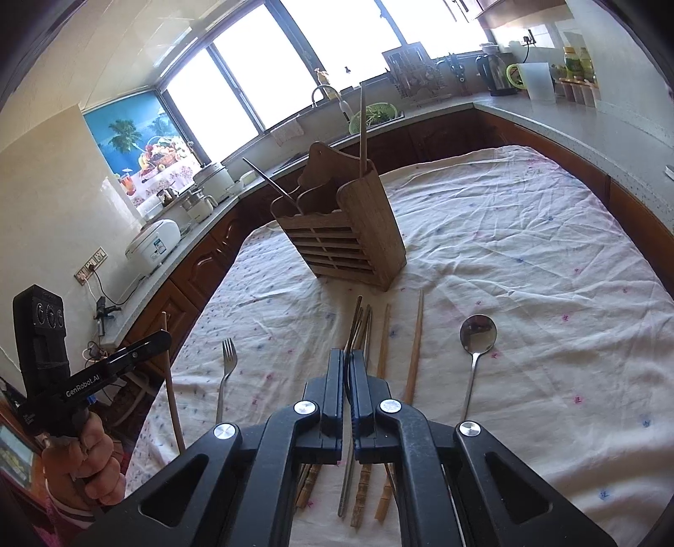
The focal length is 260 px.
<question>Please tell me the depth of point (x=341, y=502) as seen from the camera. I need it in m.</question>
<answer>0.156 metres</answer>
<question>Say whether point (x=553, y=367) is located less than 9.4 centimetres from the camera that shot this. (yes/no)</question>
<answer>No</answer>
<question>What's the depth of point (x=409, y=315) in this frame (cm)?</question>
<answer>27.3 centimetres</answer>
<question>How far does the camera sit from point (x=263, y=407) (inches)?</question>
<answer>10.5 inches</answer>
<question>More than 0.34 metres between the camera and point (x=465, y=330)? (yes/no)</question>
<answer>No</answer>
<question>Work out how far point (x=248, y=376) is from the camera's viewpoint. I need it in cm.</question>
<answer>31.4 centimetres</answer>
